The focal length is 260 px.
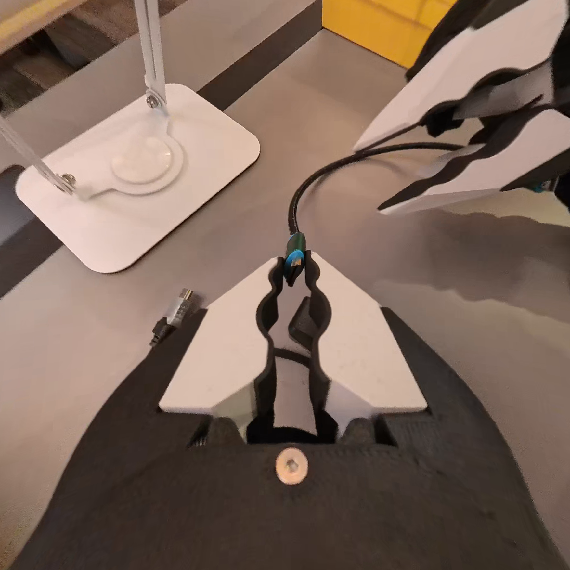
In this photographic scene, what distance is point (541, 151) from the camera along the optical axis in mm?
131

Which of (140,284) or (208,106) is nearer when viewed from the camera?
(140,284)

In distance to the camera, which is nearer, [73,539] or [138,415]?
[73,539]

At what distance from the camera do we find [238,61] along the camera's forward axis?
0.36 metres

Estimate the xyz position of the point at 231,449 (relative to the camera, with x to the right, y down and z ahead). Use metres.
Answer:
(-0.010, 0.032, 0.052)

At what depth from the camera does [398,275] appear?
0.26 m

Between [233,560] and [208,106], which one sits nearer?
[233,560]

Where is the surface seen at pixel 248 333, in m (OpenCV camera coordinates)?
(-0.011, 0.016, 0.084)

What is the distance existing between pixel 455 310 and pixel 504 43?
0.20 m

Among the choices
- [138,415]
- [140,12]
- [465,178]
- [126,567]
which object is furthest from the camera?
[140,12]

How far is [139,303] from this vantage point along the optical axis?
250mm

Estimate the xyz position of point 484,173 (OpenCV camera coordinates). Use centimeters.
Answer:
(10.4, -5.8, 13.2)

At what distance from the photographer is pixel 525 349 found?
0.24 metres

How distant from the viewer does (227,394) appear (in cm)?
6.6

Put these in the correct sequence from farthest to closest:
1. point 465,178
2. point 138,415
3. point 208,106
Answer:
point 208,106
point 465,178
point 138,415

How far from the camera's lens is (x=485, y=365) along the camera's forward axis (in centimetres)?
23.6

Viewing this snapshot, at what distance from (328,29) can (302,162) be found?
249 millimetres

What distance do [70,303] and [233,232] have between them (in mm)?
163

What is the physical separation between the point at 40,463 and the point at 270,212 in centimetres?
28.6

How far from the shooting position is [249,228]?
27.7 centimetres

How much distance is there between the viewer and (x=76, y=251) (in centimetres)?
26.1

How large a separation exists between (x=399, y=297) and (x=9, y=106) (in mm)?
1869

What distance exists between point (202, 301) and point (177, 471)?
0.694 feet
